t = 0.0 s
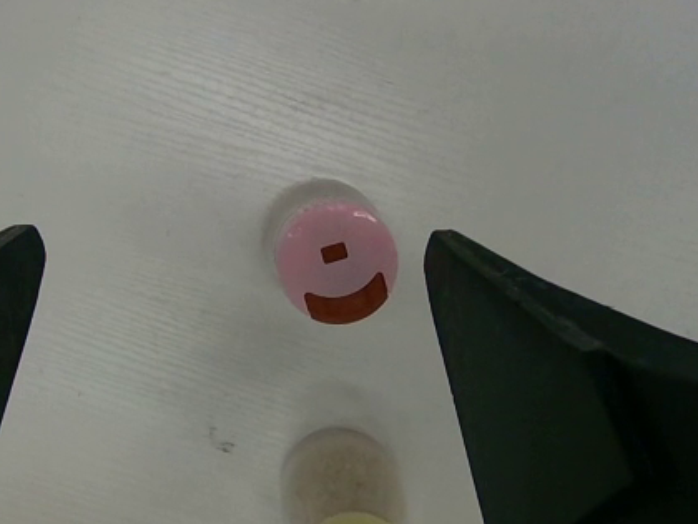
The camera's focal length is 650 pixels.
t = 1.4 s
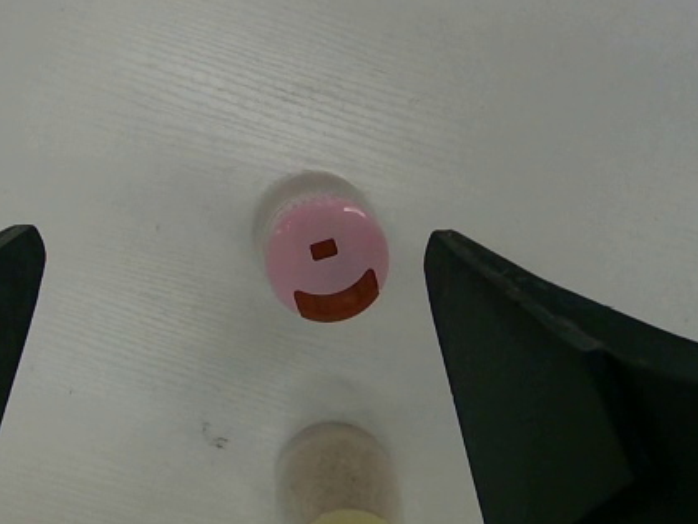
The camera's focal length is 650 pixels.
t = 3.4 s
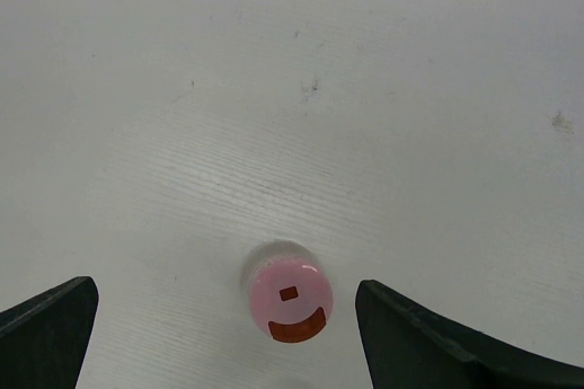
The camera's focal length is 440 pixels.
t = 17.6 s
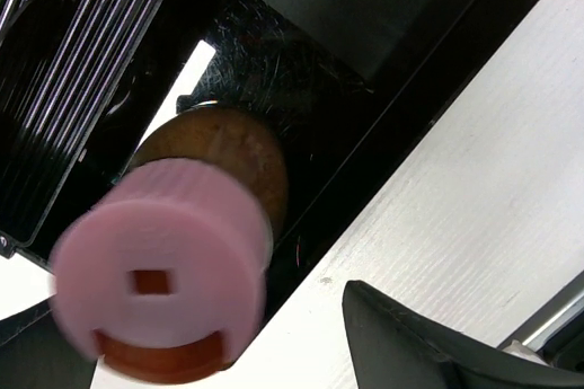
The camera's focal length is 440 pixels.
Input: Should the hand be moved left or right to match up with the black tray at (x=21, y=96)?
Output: left
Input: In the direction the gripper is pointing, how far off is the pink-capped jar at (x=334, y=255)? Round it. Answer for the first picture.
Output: around 2 inches
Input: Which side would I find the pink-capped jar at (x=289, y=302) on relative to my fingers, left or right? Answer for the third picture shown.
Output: right
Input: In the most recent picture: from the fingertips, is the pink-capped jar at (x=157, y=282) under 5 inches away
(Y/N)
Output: Y
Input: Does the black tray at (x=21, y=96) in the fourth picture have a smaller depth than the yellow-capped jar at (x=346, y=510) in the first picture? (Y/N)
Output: Y
